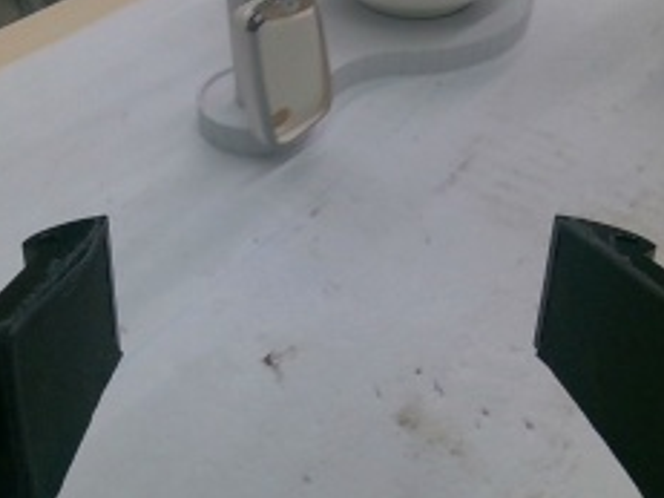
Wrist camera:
> If you measured from the camera, would pixel 490,352 or pixel 99,61 be closer?
1. pixel 99,61 2. pixel 490,352
2
> Could you estimate how far the tag at pixel 283,70 is from the camera?
1. 8 cm 2. 23 cm 3. 13 cm
2
> Out of pixel 446,27 and pixel 467,297, which is closer in?
1. pixel 467,297 2. pixel 446,27
1
> I need to know if pixel 444,99 is closer than 20 cm to the camera.
1. No 2. Yes
1
> Report the depth value at pixel 590,165.
1. 57 cm 2. 30 cm 3. 108 cm
2
